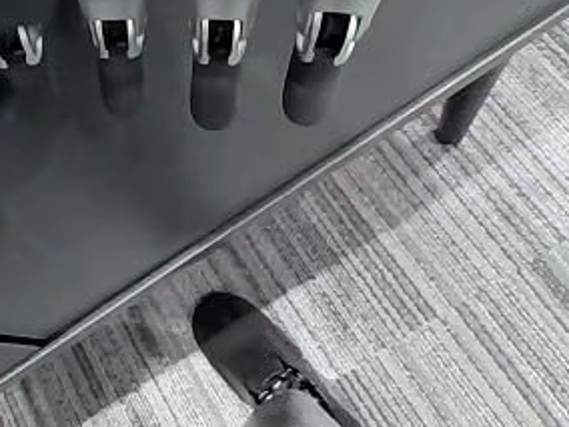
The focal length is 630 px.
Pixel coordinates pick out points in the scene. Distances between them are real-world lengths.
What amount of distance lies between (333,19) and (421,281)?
471 mm

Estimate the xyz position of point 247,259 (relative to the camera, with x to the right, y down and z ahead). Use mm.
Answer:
(-36, 45, 618)

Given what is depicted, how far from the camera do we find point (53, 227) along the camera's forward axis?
259mm

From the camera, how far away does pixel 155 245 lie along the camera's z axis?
341 mm

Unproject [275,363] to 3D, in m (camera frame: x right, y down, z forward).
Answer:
(-0.008, 0.129, 0.541)

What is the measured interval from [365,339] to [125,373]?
230 millimetres

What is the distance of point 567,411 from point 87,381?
42.2 cm

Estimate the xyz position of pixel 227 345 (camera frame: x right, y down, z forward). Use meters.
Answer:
(-0.051, 0.120, 0.569)

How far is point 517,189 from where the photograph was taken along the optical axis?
0.617 metres

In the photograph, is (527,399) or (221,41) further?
(527,399)

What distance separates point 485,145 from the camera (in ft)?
2.073

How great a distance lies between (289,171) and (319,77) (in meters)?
0.188

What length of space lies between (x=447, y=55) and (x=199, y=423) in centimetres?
38.8

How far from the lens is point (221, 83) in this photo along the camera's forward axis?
0.624 feet

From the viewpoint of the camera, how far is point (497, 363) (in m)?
0.573

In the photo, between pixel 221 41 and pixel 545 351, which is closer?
pixel 221 41

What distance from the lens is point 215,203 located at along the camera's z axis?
342mm

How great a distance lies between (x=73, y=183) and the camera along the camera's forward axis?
9.46 inches

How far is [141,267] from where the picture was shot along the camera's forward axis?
355 millimetres

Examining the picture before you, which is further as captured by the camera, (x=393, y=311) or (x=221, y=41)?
(x=393, y=311)
